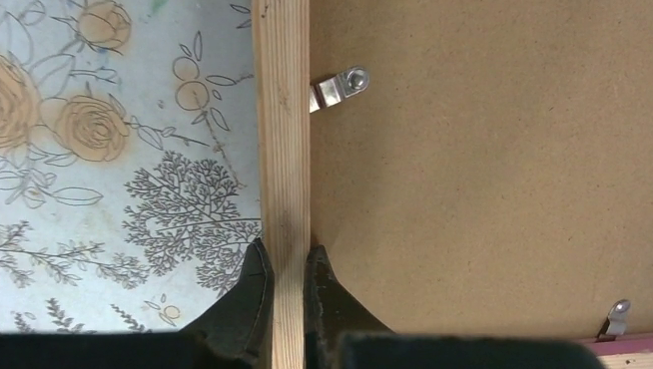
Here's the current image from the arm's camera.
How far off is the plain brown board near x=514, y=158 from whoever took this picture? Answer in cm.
approximately 17.9 centimeters
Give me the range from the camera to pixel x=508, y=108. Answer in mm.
approximately 172 millimeters
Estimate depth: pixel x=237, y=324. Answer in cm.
approximately 7.9 centimeters
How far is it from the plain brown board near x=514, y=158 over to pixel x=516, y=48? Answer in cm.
approximately 4.2 centimeters
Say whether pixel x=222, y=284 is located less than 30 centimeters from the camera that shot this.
yes
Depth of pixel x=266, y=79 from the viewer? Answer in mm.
approximately 127 millimeters
